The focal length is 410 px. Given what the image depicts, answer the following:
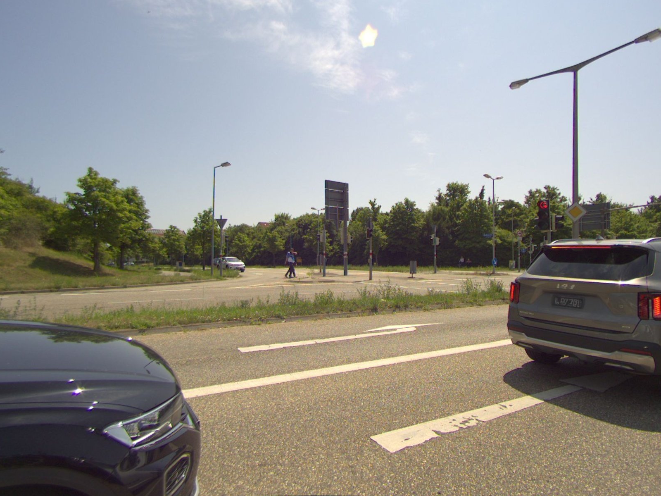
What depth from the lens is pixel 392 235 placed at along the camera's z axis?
6180cm

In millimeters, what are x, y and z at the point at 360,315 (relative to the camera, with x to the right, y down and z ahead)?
(693, 1504, 9349)

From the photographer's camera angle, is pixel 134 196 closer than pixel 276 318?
No

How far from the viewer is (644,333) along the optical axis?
13.3 feet

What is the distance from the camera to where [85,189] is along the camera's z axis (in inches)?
1099

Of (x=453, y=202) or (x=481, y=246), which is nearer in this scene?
(x=481, y=246)

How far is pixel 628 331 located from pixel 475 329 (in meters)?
4.05

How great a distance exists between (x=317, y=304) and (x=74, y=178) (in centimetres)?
2550

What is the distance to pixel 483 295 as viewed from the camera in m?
12.7

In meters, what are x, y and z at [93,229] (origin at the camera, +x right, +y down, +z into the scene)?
(-16.02, -1.21, 27.13)

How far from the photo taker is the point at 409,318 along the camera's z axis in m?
9.06

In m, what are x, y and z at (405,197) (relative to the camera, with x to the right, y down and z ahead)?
(11.62, -7.46, 62.99)

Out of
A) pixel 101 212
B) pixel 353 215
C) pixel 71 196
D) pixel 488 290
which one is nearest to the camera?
pixel 488 290

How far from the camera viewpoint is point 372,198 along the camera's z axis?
72.8 m

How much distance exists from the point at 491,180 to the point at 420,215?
3018cm

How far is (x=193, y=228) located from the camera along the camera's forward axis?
4160 cm

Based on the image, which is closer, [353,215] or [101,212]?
[101,212]

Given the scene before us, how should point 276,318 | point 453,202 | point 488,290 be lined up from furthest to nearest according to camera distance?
point 453,202, point 488,290, point 276,318

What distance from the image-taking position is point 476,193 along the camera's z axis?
2688 inches

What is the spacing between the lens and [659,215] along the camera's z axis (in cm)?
6348

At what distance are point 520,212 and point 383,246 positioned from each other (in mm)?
20731

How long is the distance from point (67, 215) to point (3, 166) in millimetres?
9687

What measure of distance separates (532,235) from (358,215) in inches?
1206
